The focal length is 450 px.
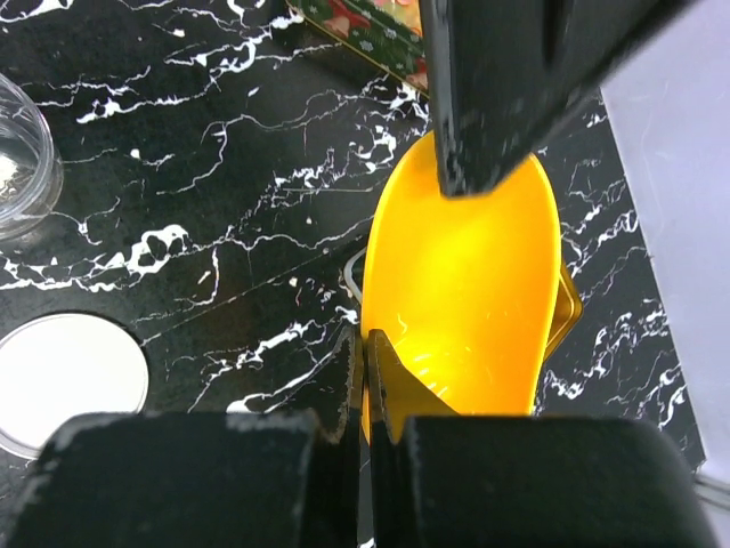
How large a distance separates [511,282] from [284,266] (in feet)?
0.72

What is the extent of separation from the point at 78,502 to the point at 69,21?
0.34 m

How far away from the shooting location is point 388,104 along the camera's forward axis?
0.39 meters

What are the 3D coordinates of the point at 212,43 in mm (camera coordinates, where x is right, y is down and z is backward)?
(-111, -167, -314)

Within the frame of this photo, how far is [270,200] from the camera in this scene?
0.33 meters

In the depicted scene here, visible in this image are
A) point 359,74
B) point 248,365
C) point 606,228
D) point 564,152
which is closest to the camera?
point 248,365

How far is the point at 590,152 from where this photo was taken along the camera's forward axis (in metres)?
0.52

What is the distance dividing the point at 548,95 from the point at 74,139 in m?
0.29

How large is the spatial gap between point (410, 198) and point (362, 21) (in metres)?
0.27

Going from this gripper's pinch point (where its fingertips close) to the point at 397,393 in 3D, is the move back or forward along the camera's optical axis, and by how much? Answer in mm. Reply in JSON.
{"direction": "back", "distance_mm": 59}

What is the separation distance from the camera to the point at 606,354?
20.69 inches

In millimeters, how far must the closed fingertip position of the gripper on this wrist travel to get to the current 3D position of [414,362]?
23

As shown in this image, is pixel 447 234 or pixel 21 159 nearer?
pixel 447 234

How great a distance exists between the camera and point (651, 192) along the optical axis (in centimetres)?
53.8

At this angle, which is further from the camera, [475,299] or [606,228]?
[606,228]

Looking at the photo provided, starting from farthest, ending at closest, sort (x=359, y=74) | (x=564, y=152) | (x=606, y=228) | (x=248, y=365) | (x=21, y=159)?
(x=606, y=228) → (x=564, y=152) → (x=359, y=74) → (x=248, y=365) → (x=21, y=159)

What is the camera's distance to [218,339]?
313 mm

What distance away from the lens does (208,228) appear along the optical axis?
311 millimetres

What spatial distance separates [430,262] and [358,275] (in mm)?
218

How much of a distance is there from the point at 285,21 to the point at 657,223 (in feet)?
1.60

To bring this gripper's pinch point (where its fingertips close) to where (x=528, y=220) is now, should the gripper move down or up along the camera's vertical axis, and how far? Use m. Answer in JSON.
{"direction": "up", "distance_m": 0.037}

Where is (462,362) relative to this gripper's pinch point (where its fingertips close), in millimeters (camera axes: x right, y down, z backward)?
(36, 11, -13)

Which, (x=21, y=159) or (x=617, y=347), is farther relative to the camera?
(x=617, y=347)

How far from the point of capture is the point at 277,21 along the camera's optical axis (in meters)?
0.34

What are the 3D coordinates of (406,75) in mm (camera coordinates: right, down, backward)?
(32, -176, -385)

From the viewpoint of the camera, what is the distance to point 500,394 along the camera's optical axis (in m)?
0.16

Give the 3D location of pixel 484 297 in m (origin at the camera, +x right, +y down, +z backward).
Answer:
(0.040, 0.006, -0.155)
